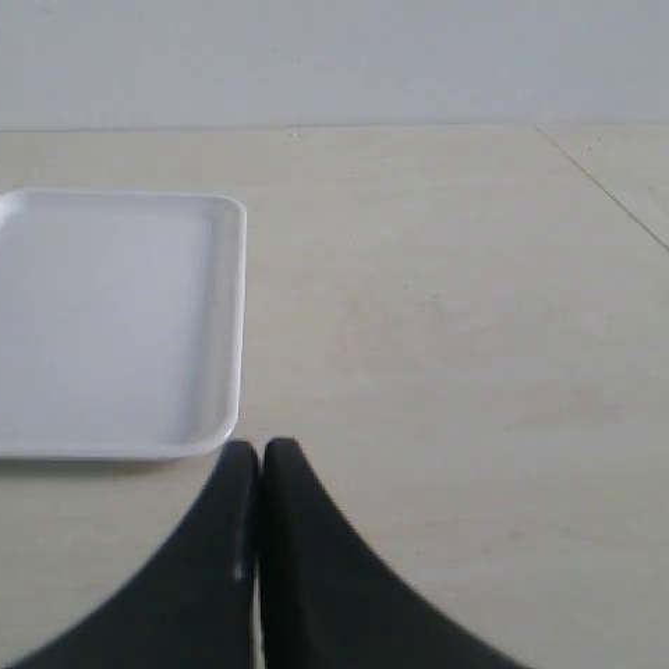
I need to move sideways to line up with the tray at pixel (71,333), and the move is 0.112 metres to the left.
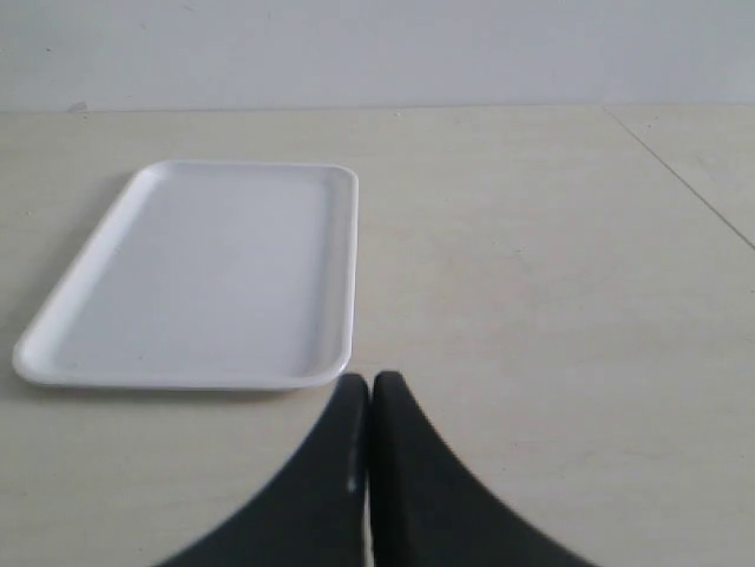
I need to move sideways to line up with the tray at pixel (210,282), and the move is 0.112 metres to the left.
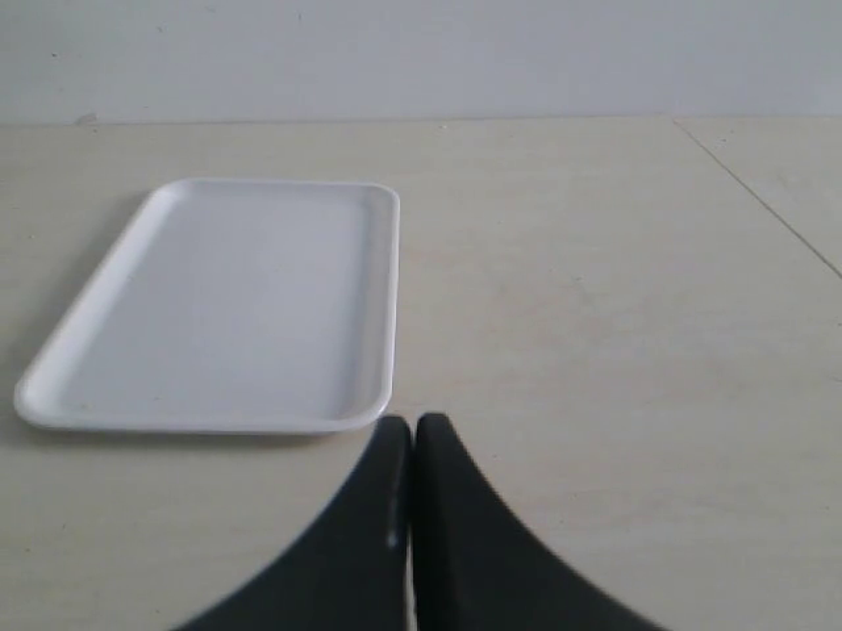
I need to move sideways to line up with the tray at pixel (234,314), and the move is 0.112 metres to the left.
